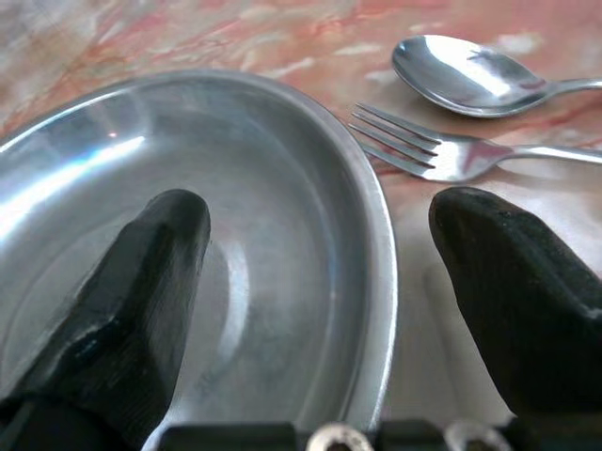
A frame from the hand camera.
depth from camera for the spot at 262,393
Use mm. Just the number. 100
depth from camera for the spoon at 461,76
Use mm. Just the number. 136
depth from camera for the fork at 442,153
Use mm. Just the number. 126
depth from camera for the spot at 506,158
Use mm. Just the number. 119
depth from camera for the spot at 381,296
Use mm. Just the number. 78
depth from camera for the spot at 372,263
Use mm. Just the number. 83
